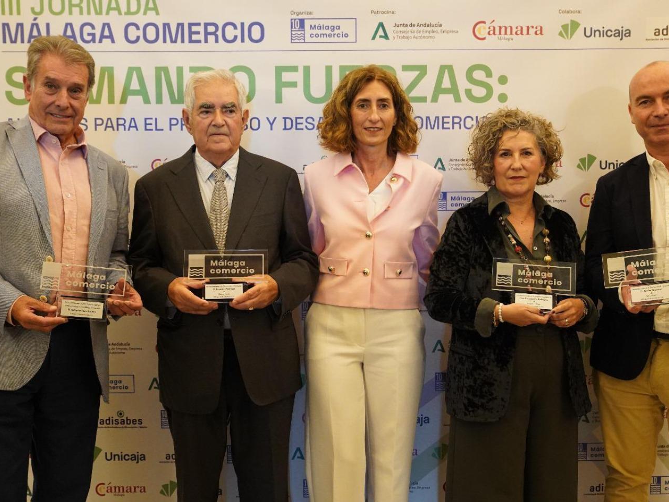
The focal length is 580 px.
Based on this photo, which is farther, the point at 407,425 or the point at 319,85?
the point at 319,85

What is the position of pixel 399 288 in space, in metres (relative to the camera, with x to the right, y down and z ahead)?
(0.27, 0.15, 2.40)

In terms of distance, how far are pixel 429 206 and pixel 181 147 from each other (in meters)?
1.39

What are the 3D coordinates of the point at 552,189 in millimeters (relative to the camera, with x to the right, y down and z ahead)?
(1145, -322, 3005)

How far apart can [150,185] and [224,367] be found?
2.55 feet

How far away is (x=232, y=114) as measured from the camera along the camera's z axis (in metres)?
2.35

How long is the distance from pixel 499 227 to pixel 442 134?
938mm

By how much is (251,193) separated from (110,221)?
0.55 m

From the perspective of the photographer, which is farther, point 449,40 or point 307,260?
point 449,40

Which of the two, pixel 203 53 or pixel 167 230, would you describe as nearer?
pixel 167 230

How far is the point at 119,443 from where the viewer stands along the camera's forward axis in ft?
10.5

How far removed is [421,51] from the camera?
2.97 meters

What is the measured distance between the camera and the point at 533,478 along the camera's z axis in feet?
7.08

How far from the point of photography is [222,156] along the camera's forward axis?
7.83 ft

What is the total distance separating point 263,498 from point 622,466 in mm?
1499

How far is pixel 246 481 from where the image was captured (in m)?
2.35

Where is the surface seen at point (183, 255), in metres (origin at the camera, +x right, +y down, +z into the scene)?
(-0.57, 0.02, 2.25)

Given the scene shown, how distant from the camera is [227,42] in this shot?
303 cm

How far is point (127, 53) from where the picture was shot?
10.1 feet

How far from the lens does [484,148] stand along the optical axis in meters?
2.33

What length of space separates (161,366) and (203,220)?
608 millimetres
